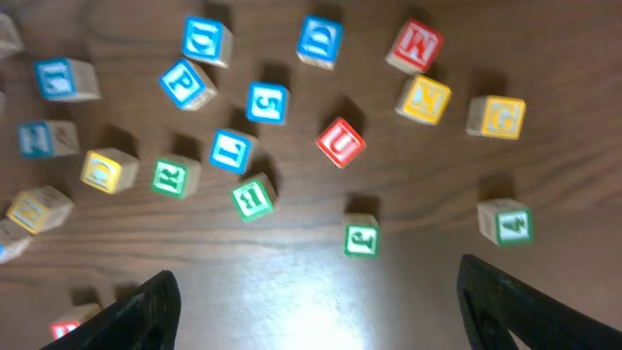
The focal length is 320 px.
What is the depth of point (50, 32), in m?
0.290
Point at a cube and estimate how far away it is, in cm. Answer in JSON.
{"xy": [503, 215], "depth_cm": 26.6}
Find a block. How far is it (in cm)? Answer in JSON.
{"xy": [496, 111], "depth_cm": 25.1}
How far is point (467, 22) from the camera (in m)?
0.271
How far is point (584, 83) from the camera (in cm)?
27.4
